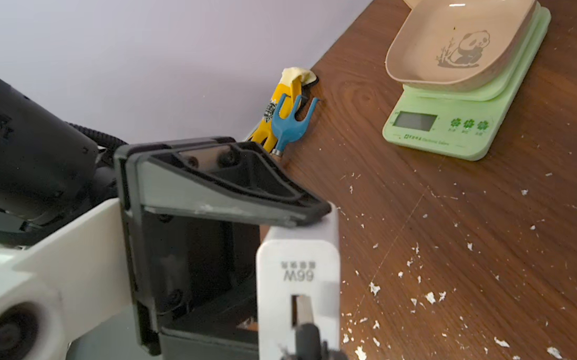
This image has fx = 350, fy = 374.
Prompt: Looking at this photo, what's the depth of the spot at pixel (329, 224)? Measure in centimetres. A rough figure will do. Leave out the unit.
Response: 13

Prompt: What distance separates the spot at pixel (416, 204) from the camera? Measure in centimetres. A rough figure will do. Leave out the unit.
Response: 37

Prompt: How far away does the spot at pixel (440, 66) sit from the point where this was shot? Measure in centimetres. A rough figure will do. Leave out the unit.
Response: 40

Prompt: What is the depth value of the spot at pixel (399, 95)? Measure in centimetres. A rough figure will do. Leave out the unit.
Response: 47

